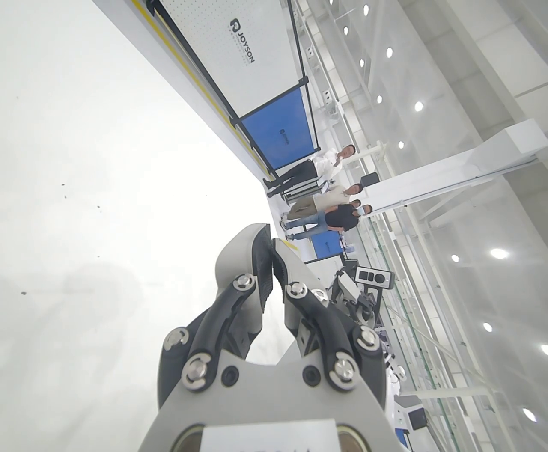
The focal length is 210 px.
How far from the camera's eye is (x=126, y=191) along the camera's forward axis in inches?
8.66

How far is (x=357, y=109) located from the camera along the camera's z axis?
4.713m

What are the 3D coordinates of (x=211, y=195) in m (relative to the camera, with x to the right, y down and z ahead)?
(-0.122, -0.088, 0.393)

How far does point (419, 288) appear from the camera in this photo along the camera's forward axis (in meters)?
4.444

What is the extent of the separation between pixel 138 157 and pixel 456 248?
4930 millimetres

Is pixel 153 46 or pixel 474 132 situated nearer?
pixel 153 46

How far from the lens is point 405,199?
9.528 feet

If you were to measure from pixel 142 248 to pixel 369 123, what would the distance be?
584.6cm

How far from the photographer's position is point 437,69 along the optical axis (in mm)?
2787

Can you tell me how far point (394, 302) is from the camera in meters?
4.708

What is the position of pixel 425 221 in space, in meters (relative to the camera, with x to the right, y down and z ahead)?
(3.381, -0.397, 4.210)

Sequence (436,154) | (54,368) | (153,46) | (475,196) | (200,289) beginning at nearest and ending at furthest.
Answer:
1. (54,368)
2. (200,289)
3. (153,46)
4. (475,196)
5. (436,154)

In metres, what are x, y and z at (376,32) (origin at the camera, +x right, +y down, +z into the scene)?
(2.037, -4.012, 3.638)

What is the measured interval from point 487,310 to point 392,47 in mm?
4951

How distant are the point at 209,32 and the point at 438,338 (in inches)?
247.18

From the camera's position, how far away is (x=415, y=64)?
3105mm

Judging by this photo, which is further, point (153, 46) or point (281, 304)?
point (153, 46)

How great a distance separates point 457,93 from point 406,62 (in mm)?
1247

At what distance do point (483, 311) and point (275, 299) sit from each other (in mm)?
4701

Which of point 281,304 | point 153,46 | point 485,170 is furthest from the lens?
point 485,170

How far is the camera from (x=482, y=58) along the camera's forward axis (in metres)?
2.079

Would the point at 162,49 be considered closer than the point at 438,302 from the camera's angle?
Yes

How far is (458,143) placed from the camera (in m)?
2.858
